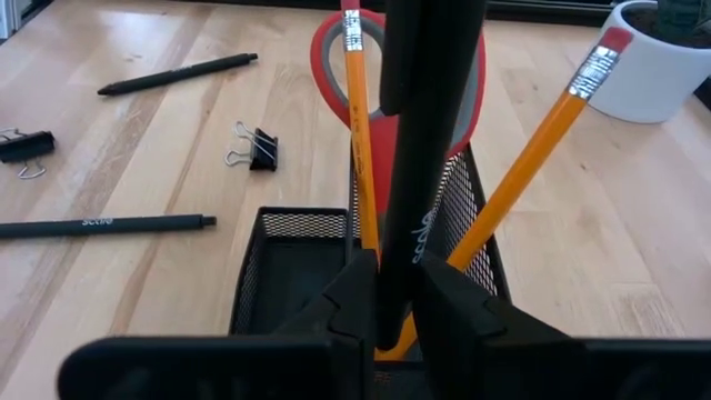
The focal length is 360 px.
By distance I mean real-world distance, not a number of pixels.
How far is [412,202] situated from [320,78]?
0.093 meters

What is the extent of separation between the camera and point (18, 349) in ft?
0.620

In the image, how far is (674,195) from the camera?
28.7cm

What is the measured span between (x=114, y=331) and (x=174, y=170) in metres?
0.122

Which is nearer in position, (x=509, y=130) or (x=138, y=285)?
(x=138, y=285)

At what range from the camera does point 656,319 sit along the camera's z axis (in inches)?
8.65

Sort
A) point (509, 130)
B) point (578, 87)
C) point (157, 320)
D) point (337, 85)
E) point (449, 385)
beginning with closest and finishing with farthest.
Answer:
point (449, 385) → point (578, 87) → point (337, 85) → point (157, 320) → point (509, 130)

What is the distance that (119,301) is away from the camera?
0.681 feet

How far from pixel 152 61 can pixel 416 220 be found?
0.386m

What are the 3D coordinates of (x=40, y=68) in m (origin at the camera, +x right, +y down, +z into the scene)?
(-0.304, -0.128, 0.342)

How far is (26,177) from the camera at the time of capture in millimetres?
260

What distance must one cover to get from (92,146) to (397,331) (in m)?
0.297

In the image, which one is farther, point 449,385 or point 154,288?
point 154,288

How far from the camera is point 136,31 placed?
394 millimetres

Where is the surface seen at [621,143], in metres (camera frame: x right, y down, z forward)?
(0.240, -0.052, 0.322)

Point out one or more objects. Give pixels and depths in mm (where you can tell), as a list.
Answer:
- red-handled scissors (461, 122)
- black pen (428, 132): 65 mm

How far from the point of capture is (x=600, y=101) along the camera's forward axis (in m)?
0.346

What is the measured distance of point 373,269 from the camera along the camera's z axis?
88mm
